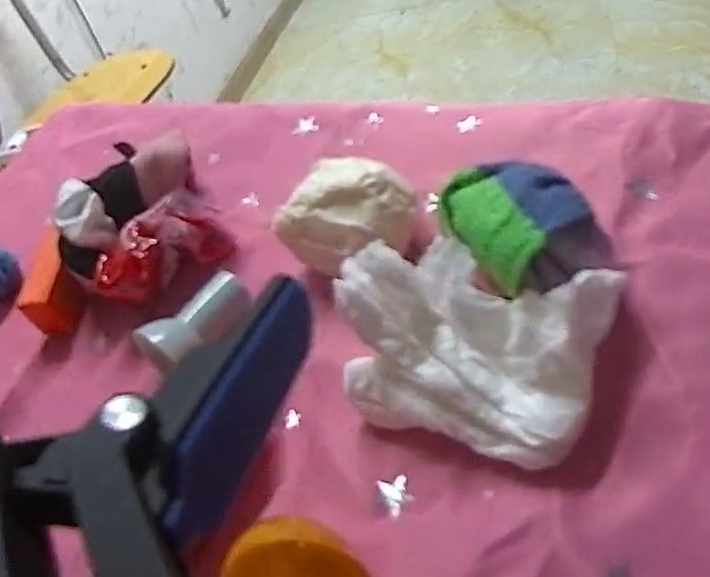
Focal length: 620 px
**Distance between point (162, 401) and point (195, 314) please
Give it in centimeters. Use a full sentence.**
The real-world distance between point (162, 401) and point (195, 314) is approximately 15.6 cm.

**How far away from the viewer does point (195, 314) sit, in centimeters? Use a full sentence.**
Along the camera's viewing axis, point (195, 314) is 23.9 cm out.

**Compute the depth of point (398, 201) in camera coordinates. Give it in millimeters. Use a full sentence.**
The z-distance from the camera to point (398, 201) is 227 mm.

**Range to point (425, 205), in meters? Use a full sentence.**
The z-distance from the camera to point (425, 205) is 0.252 m.

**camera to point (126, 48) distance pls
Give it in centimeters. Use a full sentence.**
Point (126, 48) is at a depth of 146.9 cm.

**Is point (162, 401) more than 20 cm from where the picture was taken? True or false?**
false

